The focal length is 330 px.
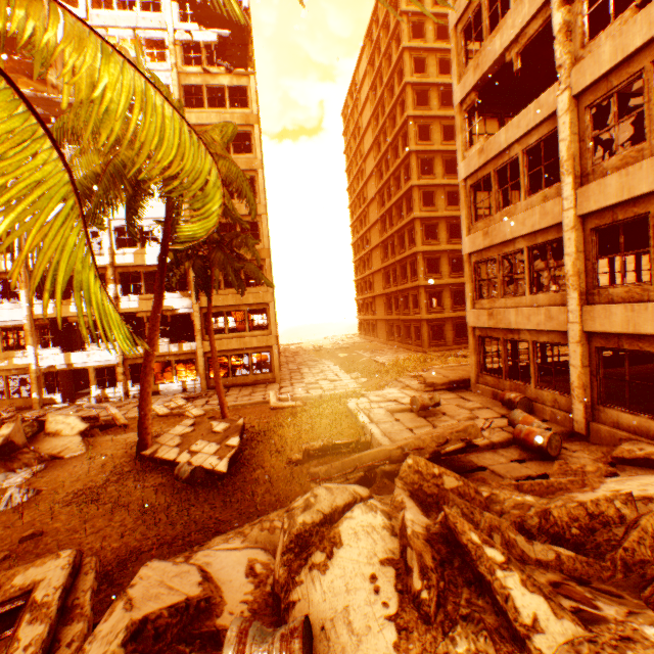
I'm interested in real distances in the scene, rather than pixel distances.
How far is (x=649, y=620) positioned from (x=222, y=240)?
1391cm

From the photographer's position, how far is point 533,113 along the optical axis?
9555mm

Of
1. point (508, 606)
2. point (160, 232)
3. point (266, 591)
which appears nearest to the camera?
point (508, 606)

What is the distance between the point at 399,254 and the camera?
114 feet

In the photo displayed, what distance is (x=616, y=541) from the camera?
12.4ft

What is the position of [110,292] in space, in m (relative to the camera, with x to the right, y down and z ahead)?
(-13.84, -2.19, 20.94)

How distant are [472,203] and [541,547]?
12.4 m

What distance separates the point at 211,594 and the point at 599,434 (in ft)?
31.0

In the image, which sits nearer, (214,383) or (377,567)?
(377,567)

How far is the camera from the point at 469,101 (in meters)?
12.7

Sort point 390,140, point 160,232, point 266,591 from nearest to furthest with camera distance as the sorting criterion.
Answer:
point 266,591 < point 160,232 < point 390,140

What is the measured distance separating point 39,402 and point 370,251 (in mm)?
37095

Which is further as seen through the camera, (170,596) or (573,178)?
(573,178)

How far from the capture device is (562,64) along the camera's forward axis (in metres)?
8.49

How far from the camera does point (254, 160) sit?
874 inches

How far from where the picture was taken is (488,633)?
3174 mm

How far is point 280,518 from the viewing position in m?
6.76

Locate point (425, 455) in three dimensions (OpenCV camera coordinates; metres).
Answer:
(1.95, 2.54, 6.47)

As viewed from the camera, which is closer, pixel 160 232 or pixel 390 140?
pixel 160 232

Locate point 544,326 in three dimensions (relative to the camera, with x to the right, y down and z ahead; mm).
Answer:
(6526, -15, 9828)

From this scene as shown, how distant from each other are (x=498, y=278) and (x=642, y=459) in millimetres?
6749

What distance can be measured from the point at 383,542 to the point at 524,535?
6.36ft

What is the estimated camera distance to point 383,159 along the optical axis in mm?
36625
